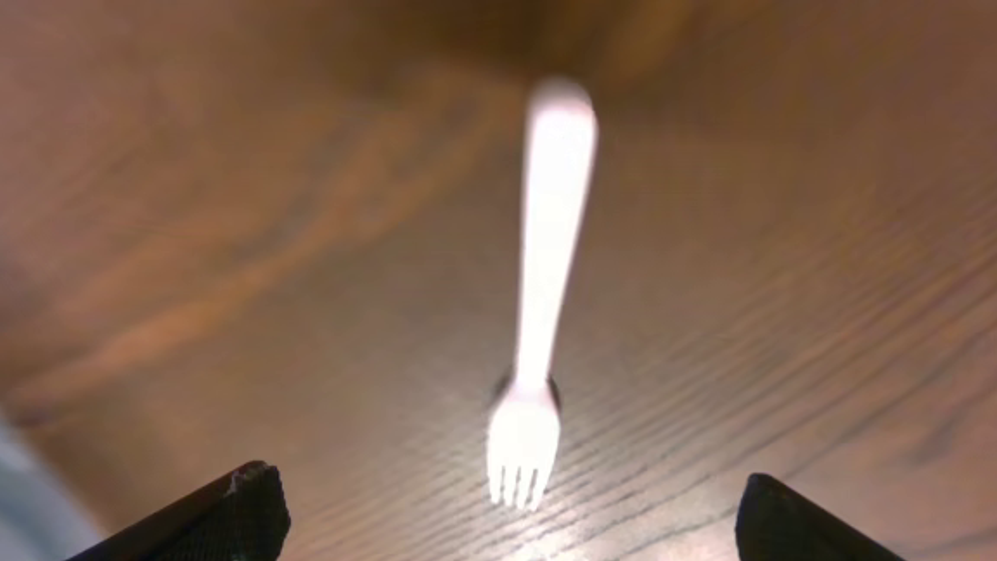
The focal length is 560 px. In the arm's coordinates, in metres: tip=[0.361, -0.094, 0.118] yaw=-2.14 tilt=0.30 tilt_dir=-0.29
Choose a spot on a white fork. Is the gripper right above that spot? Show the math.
White fork: pixel (521, 438)
Spot straight below the gripper: (532, 354)
Offset right in the picture ≈ -0.004 m
Offset up in the picture ≈ -0.033 m
Picture right, in the arm's axes = (cos(yaw), sin(yaw)) = (cos(-2.14), sin(-2.14)) = (-0.539, -0.842)
Picture up, in the arm's axes = (-sin(yaw), cos(yaw)) = (0.842, -0.539)
Move = offset right × picture right + offset up × picture up = -0.004 × (-0.539, -0.842) + (-0.033) × (0.842, -0.539) = (-0.026, 0.021) m
New position = tip + move = (0.361, -0.094) + (-0.026, 0.021) = (0.335, -0.073) m
Length of the move = √((-0.026)² + 0.021²) = 0.033 m
Lined up (within 0.02 m)? 0.033 ≥ 0.02, so no
